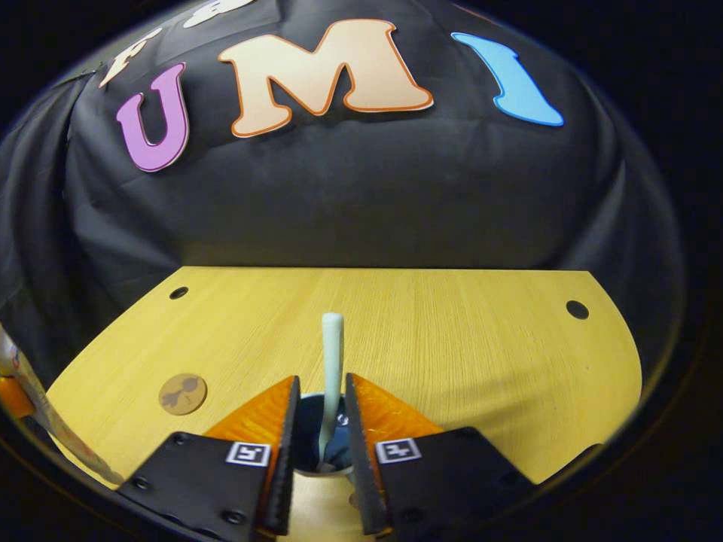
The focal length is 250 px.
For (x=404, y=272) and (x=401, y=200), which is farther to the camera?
(x=404, y=272)

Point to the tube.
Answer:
(33, 388)

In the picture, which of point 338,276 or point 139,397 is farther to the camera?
point 338,276

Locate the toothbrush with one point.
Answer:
(331, 361)

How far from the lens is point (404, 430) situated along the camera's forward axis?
0.08m

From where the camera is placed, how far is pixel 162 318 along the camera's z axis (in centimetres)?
38.3

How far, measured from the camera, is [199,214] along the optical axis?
1.453ft

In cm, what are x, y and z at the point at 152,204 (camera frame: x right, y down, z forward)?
(-46.4, -18.2, 37.5)

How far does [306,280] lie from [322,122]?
0.35 m

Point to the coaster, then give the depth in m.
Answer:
(183, 394), 0.221 m

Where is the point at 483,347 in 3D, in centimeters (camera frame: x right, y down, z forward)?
(16.8, 11.3, 28.3)

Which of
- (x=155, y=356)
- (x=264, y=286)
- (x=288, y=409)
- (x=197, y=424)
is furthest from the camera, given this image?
(x=264, y=286)

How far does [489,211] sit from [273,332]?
0.44m

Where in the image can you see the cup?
(303, 425)

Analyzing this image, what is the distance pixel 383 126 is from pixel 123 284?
0.78 metres

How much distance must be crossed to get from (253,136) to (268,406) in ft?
1.58

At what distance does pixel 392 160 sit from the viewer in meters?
0.37

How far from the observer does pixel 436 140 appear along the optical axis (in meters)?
0.34

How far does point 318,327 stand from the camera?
1.173 feet

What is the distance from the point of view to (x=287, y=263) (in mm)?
529

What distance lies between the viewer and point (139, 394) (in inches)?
7.89
